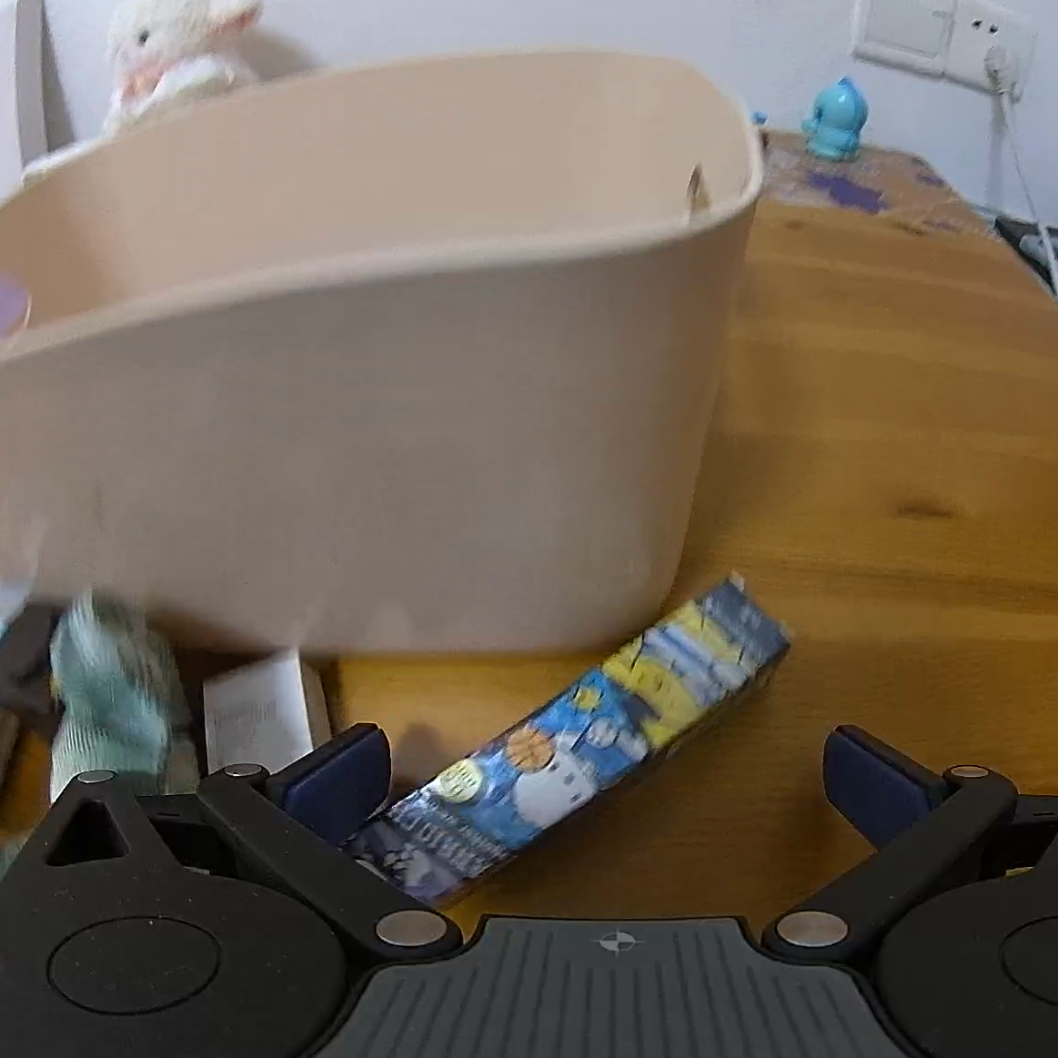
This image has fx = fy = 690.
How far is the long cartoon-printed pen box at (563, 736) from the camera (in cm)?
14.7
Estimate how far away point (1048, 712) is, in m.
0.168
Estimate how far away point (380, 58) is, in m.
0.442
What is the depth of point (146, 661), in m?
0.116
